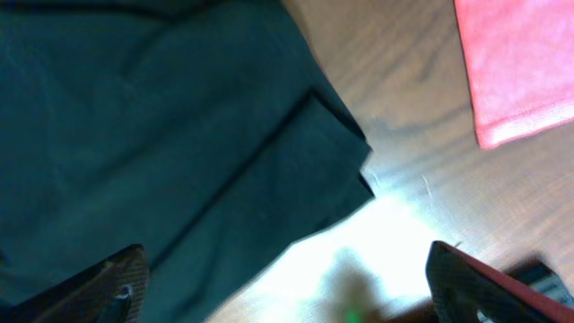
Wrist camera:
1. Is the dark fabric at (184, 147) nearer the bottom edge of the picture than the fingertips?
no
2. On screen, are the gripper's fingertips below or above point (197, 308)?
above
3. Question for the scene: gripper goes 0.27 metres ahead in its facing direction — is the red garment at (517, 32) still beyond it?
no
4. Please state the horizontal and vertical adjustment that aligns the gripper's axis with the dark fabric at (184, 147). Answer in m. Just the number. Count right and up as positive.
-0.088, -0.024
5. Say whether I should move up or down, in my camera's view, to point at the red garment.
up
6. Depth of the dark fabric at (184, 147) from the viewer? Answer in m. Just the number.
0.254
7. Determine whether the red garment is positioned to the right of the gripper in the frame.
yes
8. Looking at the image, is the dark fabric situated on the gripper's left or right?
left
